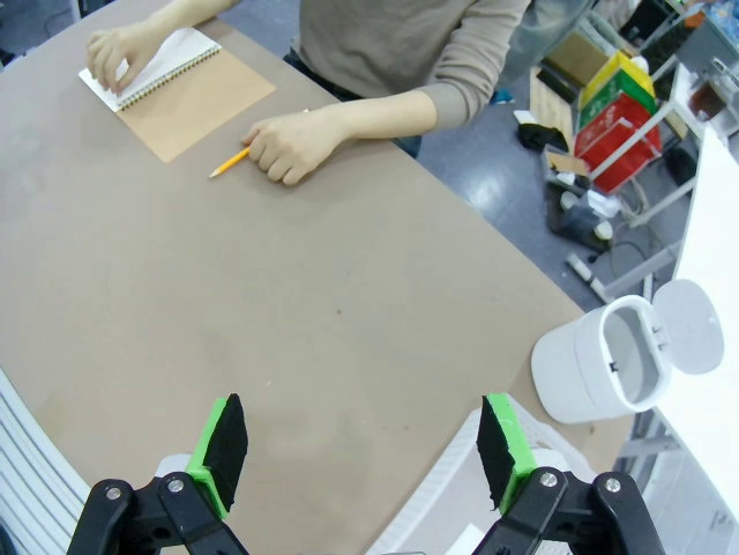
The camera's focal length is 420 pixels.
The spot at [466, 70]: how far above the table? about 9.2 cm
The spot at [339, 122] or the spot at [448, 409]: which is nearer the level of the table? the spot at [448, 409]
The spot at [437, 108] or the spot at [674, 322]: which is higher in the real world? the spot at [674, 322]
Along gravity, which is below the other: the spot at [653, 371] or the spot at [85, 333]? the spot at [85, 333]
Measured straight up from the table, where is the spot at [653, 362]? about 11.0 cm
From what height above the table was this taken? about 45.7 cm
